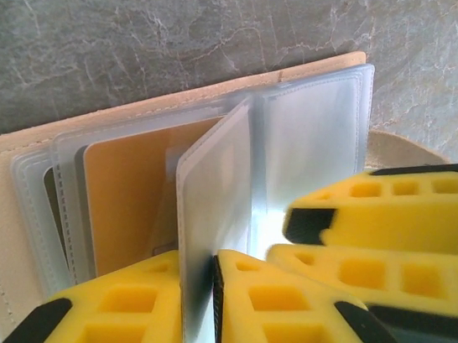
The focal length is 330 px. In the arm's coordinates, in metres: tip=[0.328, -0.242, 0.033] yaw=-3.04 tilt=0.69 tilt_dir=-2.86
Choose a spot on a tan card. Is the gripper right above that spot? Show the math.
Tan card: at (126, 192)
Going straight down, the gripper lands at: (201, 264)
Offset right in the image ≈ -0.016 m
Offset up in the image ≈ 0.025 m
Image right, in the arm's axes = (cos(yaw), sin(yaw)) = (cos(-3.04), sin(-3.04)) = (-0.995, -0.101)
Image up, in the arm's axes = (-sin(yaw), cos(yaw)) = (0.101, -0.995)
Move = offset right · image right + offset up · image up = -0.016 · (-0.995, -0.101) + 0.025 · (0.101, -0.995) = (0.018, -0.023) m
Goal = tip + move = (0.328, -0.242) + (0.018, -0.023) = (0.346, -0.265) m
Length of the move = √(0.018² + (-0.023)²) = 0.029 m
Lined up (within 0.02 m)? 0.029 ≥ 0.02, so no
